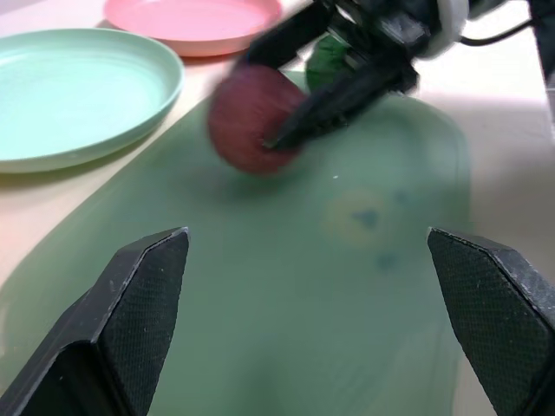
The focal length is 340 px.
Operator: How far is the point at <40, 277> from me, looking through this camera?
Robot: About 166 mm.
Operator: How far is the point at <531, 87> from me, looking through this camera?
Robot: About 334 mm.
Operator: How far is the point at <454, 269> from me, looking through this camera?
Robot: About 87 mm.
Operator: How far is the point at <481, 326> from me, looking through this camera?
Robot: About 75 mm.
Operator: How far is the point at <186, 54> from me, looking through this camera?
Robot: About 328 mm.
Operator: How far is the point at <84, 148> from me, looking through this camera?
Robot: About 211 mm.
